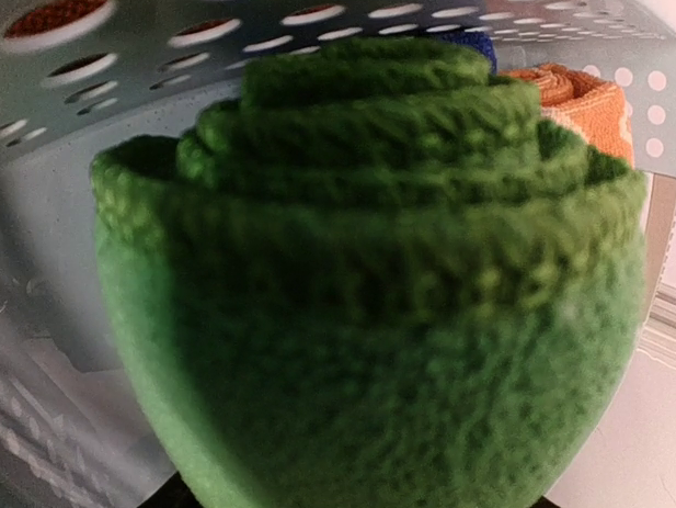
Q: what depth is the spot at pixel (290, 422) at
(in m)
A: roughly 0.045 metres
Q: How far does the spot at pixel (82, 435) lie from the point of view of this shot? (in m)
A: roughly 0.089 metres
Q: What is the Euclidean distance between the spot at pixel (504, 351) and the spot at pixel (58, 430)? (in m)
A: roughly 0.121 metres
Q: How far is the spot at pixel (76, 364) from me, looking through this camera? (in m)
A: roughly 0.084 metres
